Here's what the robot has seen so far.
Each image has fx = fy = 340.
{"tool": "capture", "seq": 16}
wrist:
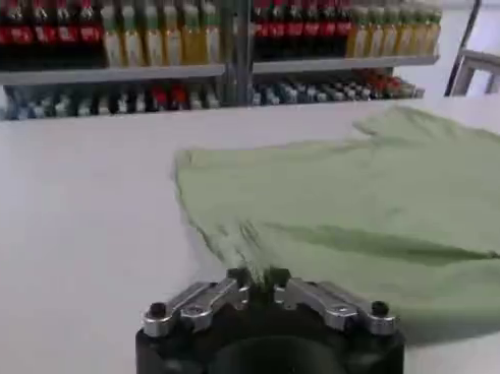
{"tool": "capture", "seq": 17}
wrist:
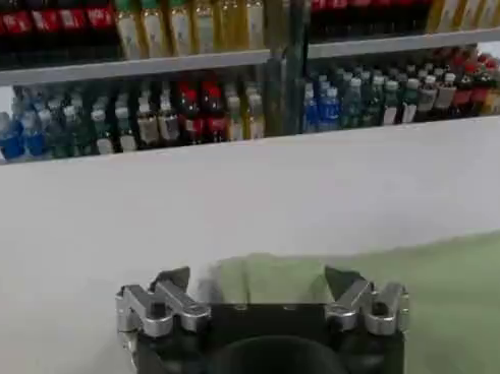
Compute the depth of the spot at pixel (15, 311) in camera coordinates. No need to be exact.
about 21 cm

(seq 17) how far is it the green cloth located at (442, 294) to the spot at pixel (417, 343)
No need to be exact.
about 4 cm

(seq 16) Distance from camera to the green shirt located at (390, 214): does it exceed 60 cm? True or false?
false

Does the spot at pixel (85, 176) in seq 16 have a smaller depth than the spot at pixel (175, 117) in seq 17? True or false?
true

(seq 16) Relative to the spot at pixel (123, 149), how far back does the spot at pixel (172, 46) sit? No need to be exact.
about 74 cm

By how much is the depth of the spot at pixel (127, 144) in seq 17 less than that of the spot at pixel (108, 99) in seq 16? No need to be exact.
30 cm

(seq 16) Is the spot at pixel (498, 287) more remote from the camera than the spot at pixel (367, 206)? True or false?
false

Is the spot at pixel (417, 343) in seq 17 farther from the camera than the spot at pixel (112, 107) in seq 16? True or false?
false

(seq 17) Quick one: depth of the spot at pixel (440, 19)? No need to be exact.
about 110 cm

